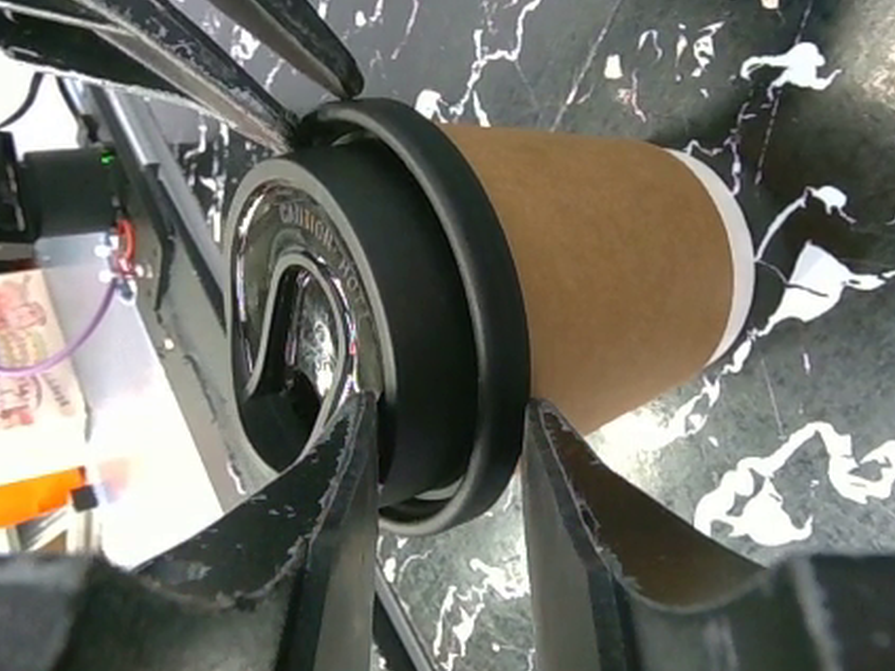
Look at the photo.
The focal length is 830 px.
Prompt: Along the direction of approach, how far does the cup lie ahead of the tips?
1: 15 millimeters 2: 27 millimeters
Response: 2

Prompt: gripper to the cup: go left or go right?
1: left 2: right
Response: 2

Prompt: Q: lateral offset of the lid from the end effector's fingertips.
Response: 6 millimeters to the left.

